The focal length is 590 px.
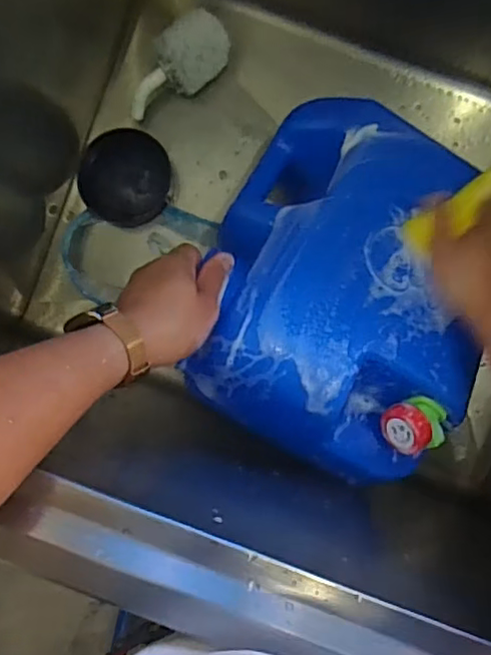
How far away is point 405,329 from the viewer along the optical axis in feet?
1.515

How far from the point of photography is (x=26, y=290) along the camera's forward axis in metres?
0.735

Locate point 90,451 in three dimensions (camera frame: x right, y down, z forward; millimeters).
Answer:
(-195, 157, 746)

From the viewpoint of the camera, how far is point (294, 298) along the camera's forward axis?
444 mm

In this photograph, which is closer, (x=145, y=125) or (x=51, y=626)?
(x=145, y=125)

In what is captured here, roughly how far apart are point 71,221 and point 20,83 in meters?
0.158

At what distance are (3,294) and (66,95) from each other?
253 mm

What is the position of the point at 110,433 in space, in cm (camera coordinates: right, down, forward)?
(-17.3, 13.7, 76.0)

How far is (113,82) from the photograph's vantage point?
0.729 metres

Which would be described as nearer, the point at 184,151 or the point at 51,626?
the point at 184,151

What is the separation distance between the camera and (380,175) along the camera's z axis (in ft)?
1.685

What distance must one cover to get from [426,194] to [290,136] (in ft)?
0.472

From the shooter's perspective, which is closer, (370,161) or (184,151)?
(370,161)

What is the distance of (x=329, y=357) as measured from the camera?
1.412 feet

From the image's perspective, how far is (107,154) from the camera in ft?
2.291

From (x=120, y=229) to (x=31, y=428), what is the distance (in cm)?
42.5

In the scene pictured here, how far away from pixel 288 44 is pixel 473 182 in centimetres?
29.8

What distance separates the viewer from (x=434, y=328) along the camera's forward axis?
0.469m

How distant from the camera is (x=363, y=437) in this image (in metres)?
0.492

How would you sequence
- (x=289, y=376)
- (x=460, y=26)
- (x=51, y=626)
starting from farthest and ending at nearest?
(x=51, y=626)
(x=460, y=26)
(x=289, y=376)

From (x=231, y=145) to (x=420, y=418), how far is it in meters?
0.417

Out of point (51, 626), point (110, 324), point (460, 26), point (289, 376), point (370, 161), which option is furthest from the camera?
point (51, 626)

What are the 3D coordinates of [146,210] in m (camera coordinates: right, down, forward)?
(-0.116, -0.138, 0.703)
